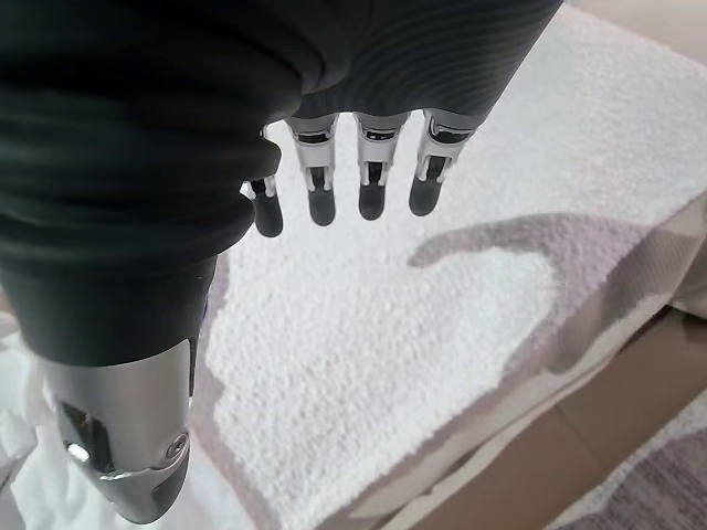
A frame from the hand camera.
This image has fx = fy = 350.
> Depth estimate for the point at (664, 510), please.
Approx. 0.504 m.
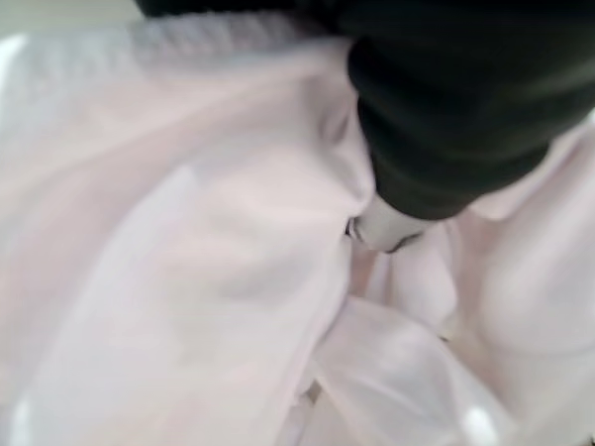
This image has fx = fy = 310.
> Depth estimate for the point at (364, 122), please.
Approx. 0.077 m.
